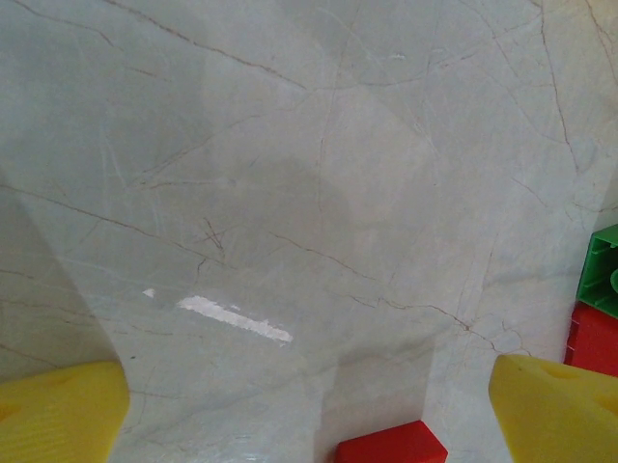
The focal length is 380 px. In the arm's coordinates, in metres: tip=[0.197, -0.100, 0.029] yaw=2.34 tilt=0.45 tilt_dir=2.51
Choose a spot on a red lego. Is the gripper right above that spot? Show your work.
Red lego: at (410, 443)
Spot straight below the gripper: (281, 339)
Error right in the image ≈ 0.046 m
Error up in the image ≈ -0.057 m
Image right, in the arm's axes = (cos(yaw), sin(yaw)) = (cos(2.34), sin(2.34)) = (-0.696, 0.718)
Image up, in the arm's axes = (-sin(yaw), cos(yaw)) = (-0.718, -0.696)
Move = error right × image right + error up × image up = 0.046 × (-0.696, 0.718) + (-0.057) × (-0.718, -0.696) = (0.009, 0.073) m
Target = tip + move = (0.197, -0.100) + (0.009, 0.073) = (0.206, -0.027) m
Length of the move = √(0.009² + 0.073²) = 0.074 m
Lined up (within 0.02 m)? 0.074 ≥ 0.02, so no
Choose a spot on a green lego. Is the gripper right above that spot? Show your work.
Green lego: at (597, 289)
Spot straight below the gripper: (281, 339)
Error right in the image ≈ 0.138 m
Error up in the image ≈ -0.015 m (as if seen from straight overhead; perspective puts the point's pixel above the landing spot)
Image right, in the arm's axes = (cos(yaw), sin(yaw)) = (cos(2.34), sin(2.34)) = (-0.696, 0.718)
Image up, in the arm's axes = (-sin(yaw), cos(yaw)) = (-0.718, -0.696)
Move = error right × image right + error up × image up = 0.138 × (-0.696, 0.718) + (-0.015) × (-0.718, -0.696) = (-0.085, 0.110) m
Target = tip + move = (0.197, -0.100) + (-0.085, 0.110) = (0.112, 0.010) m
Length of the move = √((-0.085)² + 0.110²) = 0.139 m
Lined up (within 0.02 m)? 0.139 ≥ 0.02, so no
